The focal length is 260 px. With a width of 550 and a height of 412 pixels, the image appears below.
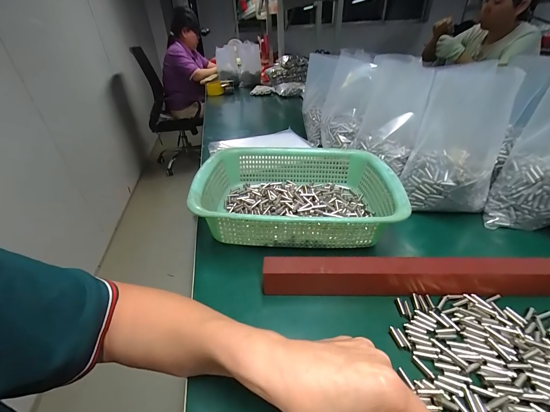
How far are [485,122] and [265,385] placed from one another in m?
0.48

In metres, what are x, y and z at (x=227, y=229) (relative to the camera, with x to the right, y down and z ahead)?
(-0.063, 0.031, 0.346)

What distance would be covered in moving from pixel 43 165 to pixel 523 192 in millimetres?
1980

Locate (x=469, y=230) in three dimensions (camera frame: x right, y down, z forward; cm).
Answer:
(33.9, 4.3, 45.6)

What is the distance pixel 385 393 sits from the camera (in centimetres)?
16.2

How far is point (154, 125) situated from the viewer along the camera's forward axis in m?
2.12

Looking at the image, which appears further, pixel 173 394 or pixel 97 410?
pixel 173 394

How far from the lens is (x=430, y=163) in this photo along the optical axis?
1.371 ft

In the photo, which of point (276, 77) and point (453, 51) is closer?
point (453, 51)

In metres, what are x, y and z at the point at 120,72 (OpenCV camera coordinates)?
(-1.158, -1.001, 1.956)

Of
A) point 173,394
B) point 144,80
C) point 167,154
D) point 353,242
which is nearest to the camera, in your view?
point 353,242

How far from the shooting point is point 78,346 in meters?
0.21

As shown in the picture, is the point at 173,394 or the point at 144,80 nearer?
the point at 173,394

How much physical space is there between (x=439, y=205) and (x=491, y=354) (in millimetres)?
239

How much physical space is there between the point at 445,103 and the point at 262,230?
0.35 meters

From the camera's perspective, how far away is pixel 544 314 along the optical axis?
0.909 ft

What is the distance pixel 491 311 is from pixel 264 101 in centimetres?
128.9

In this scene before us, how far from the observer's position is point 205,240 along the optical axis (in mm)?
377

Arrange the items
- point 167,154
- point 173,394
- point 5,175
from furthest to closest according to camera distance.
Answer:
1. point 167,154
2. point 5,175
3. point 173,394

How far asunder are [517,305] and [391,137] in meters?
0.33

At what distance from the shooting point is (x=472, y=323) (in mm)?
266

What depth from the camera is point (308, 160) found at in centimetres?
49.8

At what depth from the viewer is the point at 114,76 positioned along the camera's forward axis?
2052mm
